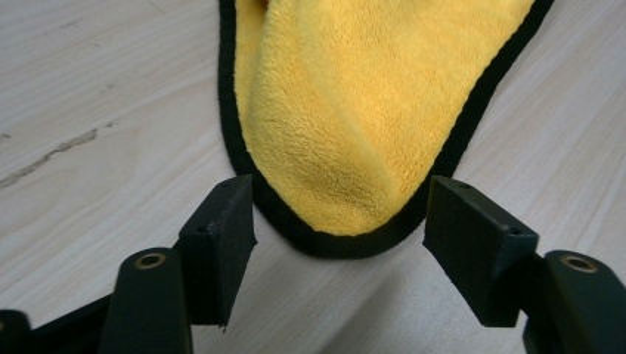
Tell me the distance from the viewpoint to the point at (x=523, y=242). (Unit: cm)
6.5 centimeters
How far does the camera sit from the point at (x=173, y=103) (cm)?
15.7 centimeters
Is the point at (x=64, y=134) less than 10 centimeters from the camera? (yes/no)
no
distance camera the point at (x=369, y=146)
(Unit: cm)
13.2 centimeters
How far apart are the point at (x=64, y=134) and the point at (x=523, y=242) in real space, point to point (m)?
0.180 meters
